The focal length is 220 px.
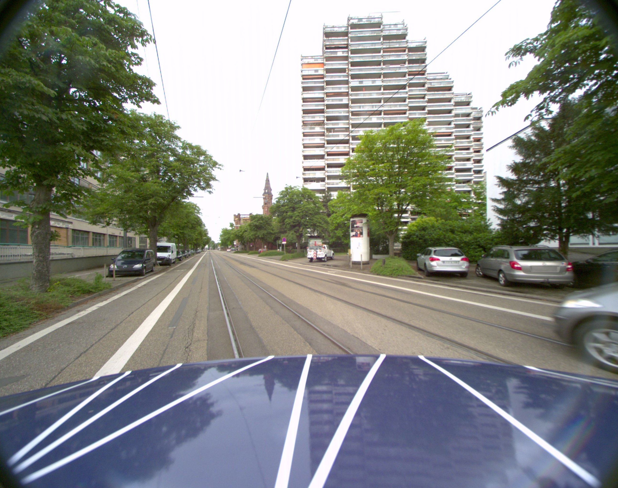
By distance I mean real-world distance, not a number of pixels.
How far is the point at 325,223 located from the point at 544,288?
24.6 metres

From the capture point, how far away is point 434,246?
17.1 m

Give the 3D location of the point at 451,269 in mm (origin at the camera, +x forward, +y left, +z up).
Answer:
(9902, -6431, -1067)

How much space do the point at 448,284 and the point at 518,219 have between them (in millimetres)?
7189

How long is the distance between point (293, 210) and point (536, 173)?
25.1 metres

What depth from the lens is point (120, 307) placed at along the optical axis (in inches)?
256

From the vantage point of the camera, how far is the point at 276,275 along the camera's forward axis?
42.9ft

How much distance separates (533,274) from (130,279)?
19.2m

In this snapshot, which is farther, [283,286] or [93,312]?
[283,286]

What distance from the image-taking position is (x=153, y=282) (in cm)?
1135

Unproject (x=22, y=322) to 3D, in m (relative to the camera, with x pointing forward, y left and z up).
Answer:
(4.94, 6.55, -1.73)

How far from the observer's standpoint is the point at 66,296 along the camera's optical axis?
7.05 metres

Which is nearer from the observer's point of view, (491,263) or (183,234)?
(491,263)

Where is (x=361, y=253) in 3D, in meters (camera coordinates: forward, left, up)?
(17.70, -4.19, -0.61)

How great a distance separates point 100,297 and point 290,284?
7174 millimetres

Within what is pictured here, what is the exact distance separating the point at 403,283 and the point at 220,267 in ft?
51.3

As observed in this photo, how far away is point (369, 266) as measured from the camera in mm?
16958

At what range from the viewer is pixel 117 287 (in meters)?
9.89

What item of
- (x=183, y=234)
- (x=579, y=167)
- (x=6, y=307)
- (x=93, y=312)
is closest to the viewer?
(x=6, y=307)

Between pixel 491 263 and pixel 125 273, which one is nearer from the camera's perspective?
pixel 491 263

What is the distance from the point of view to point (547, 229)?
10949mm

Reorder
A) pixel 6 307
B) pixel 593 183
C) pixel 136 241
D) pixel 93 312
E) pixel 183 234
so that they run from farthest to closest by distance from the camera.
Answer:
pixel 136 241 > pixel 183 234 > pixel 593 183 > pixel 93 312 > pixel 6 307

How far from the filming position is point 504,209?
13.3 metres
